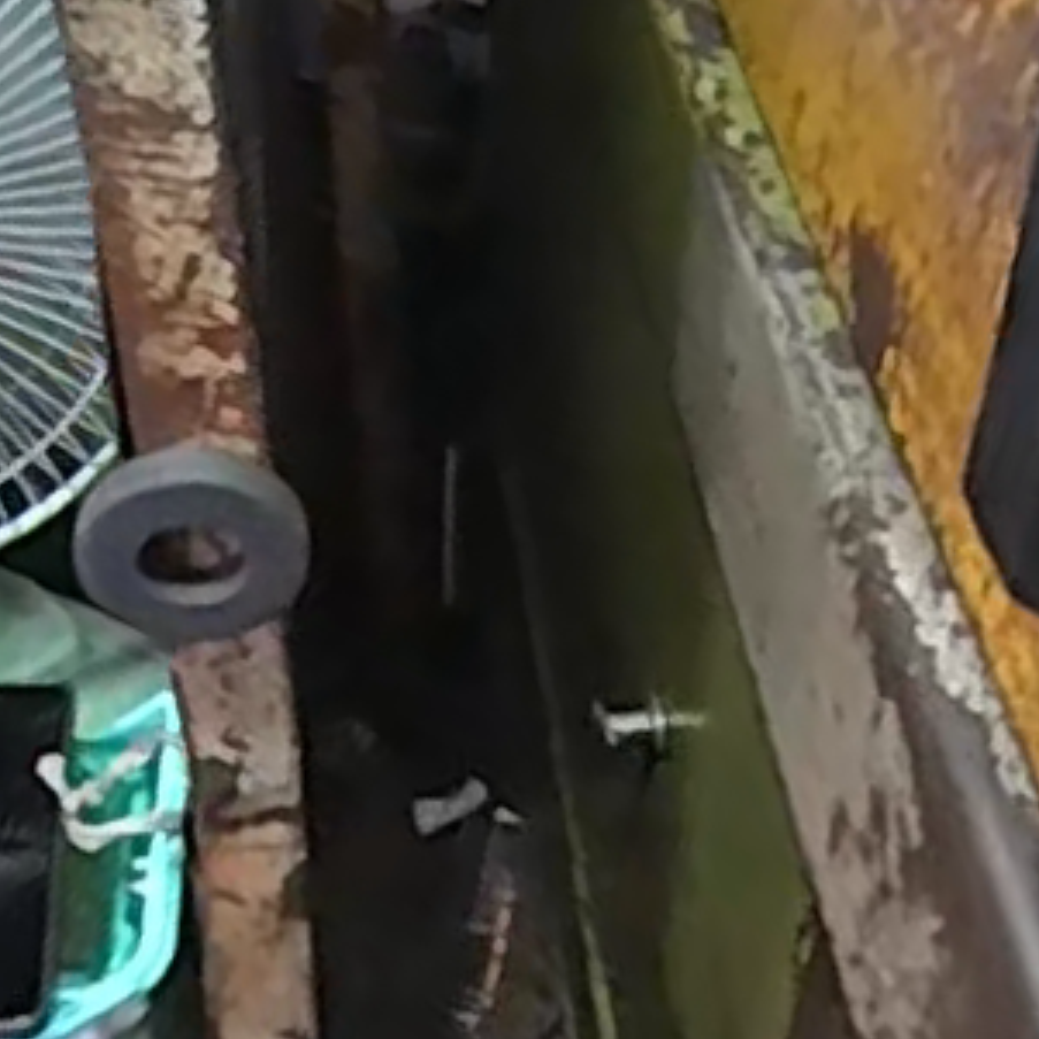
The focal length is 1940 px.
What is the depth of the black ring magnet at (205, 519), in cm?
57.6
